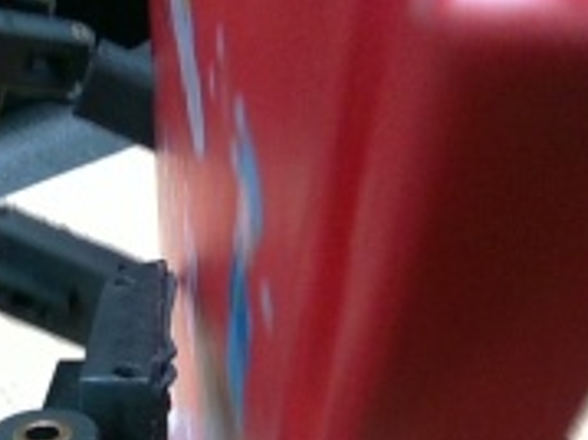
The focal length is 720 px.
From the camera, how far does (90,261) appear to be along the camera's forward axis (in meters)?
0.13

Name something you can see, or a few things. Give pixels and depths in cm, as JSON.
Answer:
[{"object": "book", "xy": [402, 290], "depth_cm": 3.7}]

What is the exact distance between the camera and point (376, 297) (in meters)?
0.04

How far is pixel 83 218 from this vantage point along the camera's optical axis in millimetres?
426

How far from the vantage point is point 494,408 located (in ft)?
0.14

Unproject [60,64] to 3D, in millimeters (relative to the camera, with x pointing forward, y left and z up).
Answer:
(211, 71, 47)

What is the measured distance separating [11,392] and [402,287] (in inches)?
12.75

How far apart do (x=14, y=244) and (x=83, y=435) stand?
0.237 feet

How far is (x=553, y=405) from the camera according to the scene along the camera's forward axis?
0.141 ft

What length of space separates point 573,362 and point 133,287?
0.07 meters

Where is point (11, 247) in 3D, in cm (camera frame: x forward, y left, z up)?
(12.9, 5.4, -0.5)

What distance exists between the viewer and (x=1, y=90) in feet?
0.66

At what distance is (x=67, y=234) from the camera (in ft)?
0.45

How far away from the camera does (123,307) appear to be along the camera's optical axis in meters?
0.10
